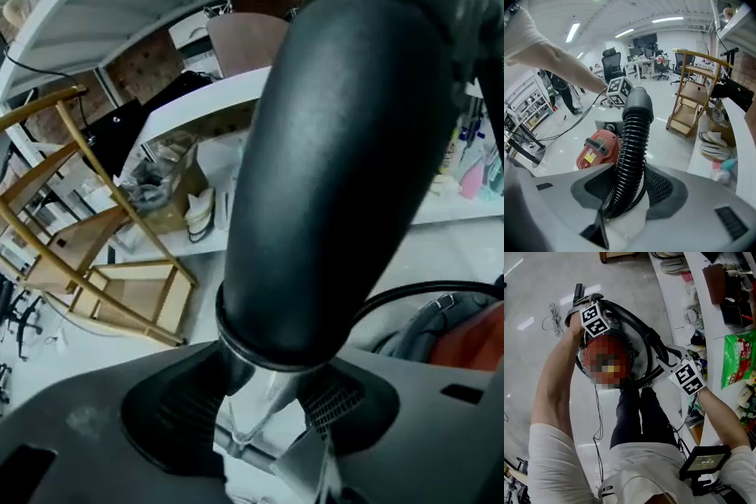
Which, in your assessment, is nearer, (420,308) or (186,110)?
(186,110)

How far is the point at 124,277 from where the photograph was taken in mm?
874

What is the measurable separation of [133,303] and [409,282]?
116.6 centimetres

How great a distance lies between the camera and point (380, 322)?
48.4cm

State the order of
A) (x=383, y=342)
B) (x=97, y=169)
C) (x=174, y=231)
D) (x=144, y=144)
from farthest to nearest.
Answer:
(x=144, y=144)
(x=174, y=231)
(x=383, y=342)
(x=97, y=169)

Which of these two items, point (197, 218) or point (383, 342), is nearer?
point (383, 342)

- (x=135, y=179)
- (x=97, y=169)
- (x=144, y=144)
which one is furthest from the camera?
(x=144, y=144)

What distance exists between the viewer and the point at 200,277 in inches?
31.22

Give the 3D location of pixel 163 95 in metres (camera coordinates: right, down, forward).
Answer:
(-0.211, -0.371, 0.325)

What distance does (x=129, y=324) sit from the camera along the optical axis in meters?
0.700

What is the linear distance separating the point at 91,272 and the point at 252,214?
1.180 m

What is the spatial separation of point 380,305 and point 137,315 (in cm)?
74.4

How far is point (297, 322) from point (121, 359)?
3.180 feet

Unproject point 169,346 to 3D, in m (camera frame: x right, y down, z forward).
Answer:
(-0.319, 0.364, 0.618)

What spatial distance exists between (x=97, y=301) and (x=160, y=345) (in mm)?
542

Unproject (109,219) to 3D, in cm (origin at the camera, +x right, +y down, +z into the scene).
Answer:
(-39.6, -9.0, 42.7)

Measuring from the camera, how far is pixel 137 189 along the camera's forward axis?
1.955 feet

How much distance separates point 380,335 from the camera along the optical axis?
0.461 m

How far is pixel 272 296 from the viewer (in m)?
0.050

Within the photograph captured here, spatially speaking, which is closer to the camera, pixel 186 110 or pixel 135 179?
pixel 186 110

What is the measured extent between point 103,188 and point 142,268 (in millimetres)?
968

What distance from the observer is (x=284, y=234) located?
0.044 meters

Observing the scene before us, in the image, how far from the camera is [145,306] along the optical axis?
0.737 metres
